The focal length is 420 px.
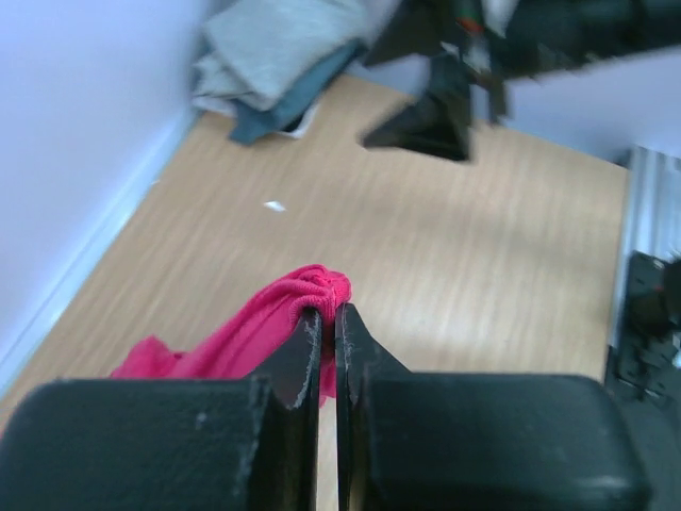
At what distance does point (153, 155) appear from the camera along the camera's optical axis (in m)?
0.66

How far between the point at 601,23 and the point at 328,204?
468 mm

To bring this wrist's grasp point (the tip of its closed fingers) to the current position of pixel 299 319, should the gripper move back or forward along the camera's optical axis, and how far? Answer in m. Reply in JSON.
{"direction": "back", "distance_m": 0.025}

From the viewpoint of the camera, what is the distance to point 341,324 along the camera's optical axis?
12.0 centimetres

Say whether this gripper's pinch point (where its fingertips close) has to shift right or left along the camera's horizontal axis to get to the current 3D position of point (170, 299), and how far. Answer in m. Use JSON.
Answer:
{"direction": "left", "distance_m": 0.229}

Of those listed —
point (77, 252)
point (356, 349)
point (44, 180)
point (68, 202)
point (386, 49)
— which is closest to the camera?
point (356, 349)

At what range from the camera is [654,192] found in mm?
669

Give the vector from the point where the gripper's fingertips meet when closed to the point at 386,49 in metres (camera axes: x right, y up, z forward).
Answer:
(0.035, 0.166, 0.146)

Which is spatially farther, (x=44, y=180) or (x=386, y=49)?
(x=44, y=180)

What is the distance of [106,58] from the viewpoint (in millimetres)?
519

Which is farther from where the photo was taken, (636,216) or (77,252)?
(636,216)

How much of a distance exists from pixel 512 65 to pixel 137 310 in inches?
20.83

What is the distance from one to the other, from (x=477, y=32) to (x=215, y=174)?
0.53 m

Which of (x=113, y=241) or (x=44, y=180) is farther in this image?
(x=113, y=241)

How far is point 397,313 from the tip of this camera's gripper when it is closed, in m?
0.43

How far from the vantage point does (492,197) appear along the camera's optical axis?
657 mm

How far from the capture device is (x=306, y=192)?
64.6 cm

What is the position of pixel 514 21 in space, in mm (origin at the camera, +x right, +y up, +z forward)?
(85, 116, 203)

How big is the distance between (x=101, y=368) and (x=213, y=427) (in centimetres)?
59.0

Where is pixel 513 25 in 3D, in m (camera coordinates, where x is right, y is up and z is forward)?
(0.084, 0.114, 0.203)

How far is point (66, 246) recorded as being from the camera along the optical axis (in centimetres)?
56.2

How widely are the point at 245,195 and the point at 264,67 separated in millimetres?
184

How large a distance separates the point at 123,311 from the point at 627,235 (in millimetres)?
744

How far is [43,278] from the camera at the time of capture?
54.3 centimetres

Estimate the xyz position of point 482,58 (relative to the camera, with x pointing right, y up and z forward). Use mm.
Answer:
(66, 94, 195)

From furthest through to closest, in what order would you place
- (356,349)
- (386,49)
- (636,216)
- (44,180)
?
(636,216)
(44,180)
(386,49)
(356,349)

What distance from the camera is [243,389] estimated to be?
0.114 ft
